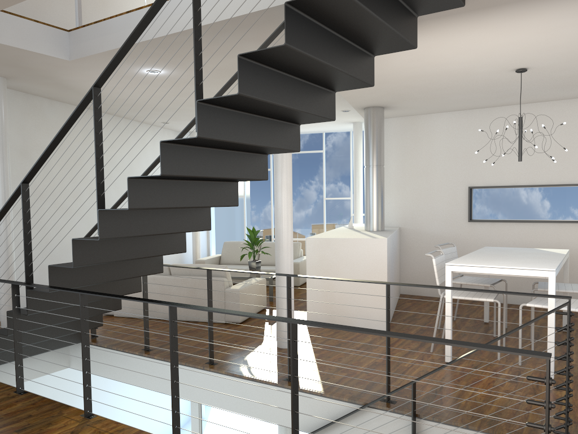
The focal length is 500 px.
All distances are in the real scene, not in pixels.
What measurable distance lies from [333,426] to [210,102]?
2.05 metres

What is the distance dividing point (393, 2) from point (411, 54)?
1.20m

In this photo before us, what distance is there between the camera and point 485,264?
11.5 feet

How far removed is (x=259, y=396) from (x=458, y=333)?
2005mm

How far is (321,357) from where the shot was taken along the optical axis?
12.5 ft

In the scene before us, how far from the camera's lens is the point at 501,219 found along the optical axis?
18.6ft

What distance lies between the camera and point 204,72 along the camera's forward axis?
4678 mm

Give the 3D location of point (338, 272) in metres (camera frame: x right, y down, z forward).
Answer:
(0.46, 0.39, 4.62)

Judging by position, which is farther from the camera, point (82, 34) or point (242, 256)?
point (242, 256)

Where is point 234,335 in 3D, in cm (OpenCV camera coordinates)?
(-48, 94, 445)

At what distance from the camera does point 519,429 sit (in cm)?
258

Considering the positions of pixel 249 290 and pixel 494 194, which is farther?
pixel 494 194

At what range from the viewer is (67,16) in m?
6.06

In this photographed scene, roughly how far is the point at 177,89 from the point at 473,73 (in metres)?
3.02

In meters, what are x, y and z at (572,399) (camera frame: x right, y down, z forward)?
(1.67, 1.00, 2.95)

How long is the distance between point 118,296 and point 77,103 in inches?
167

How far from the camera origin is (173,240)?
11.6ft

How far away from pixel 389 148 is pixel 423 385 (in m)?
3.69

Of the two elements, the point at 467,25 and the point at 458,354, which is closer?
the point at 467,25

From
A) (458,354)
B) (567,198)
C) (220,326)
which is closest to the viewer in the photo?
(458,354)

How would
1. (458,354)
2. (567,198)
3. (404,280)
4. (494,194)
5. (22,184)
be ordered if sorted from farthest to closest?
1. (404,280)
2. (494,194)
3. (567,198)
4. (458,354)
5. (22,184)

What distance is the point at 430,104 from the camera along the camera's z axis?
5387mm

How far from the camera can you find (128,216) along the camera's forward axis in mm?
2902
